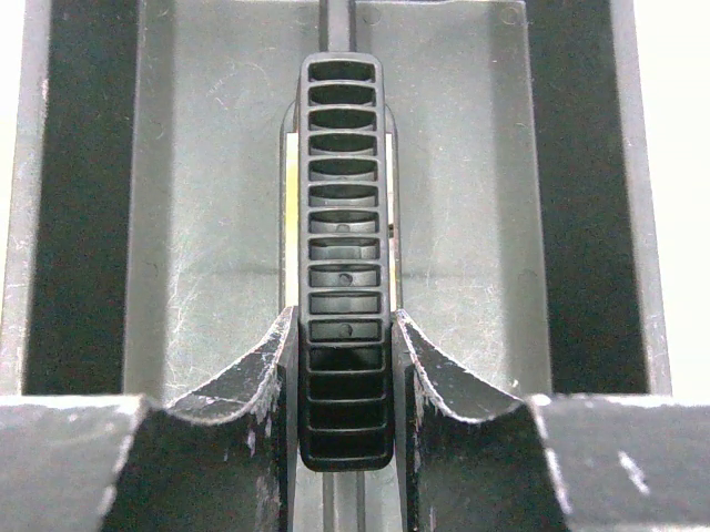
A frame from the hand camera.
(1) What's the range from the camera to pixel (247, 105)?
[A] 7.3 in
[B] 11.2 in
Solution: A
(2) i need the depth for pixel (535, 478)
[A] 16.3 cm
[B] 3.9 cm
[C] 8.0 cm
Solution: B
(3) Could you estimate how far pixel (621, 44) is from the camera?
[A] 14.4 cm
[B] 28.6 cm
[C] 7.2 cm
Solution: A
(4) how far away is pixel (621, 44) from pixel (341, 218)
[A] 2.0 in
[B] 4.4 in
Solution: B
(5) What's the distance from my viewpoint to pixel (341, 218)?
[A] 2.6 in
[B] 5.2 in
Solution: B
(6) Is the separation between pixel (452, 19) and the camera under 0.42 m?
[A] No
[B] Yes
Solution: B
